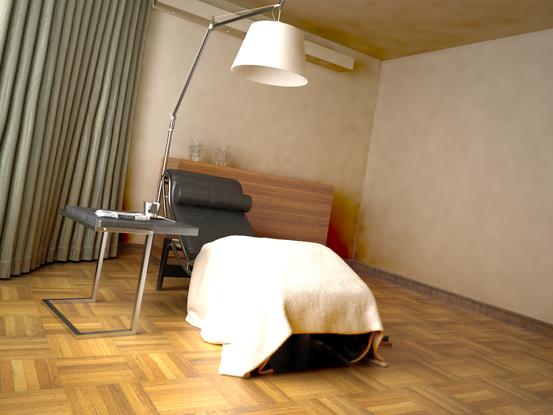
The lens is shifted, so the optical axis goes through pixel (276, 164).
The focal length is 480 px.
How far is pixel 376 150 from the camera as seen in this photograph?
5542 millimetres

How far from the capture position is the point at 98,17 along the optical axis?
11.0 feet

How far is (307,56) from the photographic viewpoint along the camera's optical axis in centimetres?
491

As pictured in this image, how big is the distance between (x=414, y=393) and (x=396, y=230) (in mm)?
3095

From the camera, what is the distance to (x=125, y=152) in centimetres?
390

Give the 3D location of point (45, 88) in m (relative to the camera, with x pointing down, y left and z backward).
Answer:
(-0.46, 1.41, -2.91)

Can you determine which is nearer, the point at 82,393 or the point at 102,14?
the point at 82,393

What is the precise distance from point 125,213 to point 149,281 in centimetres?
111

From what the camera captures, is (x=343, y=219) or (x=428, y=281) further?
(x=343, y=219)

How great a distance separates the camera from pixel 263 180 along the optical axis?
14.4 feet

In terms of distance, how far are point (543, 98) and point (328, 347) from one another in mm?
2876

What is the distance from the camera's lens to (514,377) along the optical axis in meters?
2.52

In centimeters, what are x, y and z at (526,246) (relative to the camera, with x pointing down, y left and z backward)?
(67, -204, -390)

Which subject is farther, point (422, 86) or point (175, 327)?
point (422, 86)

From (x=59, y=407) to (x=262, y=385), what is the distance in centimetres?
76

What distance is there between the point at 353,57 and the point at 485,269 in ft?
8.75

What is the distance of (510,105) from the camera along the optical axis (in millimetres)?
4214

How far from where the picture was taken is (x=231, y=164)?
4.69 m

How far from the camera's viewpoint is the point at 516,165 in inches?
161

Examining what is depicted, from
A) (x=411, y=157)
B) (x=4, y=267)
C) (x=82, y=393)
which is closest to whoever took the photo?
(x=82, y=393)

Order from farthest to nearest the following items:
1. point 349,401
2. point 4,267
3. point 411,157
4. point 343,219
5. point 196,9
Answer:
1. point 343,219
2. point 411,157
3. point 196,9
4. point 4,267
5. point 349,401

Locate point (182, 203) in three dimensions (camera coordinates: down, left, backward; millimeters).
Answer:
(266, 635, -3216)

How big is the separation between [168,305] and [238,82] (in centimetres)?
251
